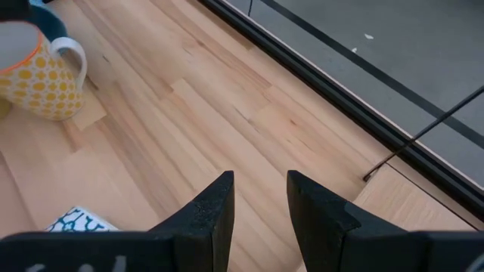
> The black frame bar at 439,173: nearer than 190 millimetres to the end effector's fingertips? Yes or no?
no
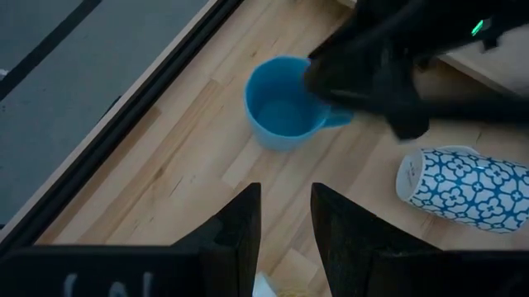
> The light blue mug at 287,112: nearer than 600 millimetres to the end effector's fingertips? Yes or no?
yes
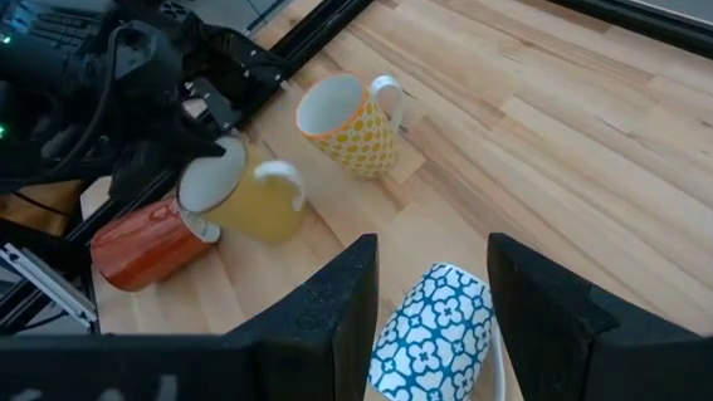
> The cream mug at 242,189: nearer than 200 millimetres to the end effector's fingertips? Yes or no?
no
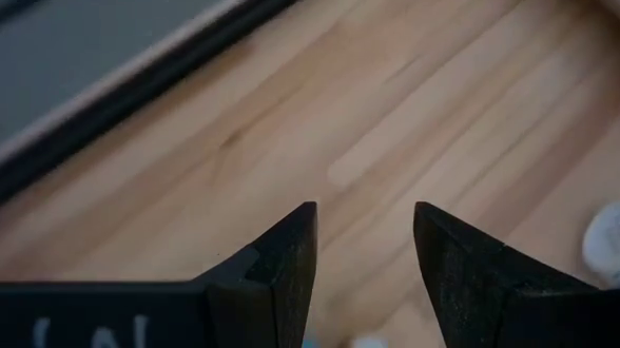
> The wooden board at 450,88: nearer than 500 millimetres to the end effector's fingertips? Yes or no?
yes
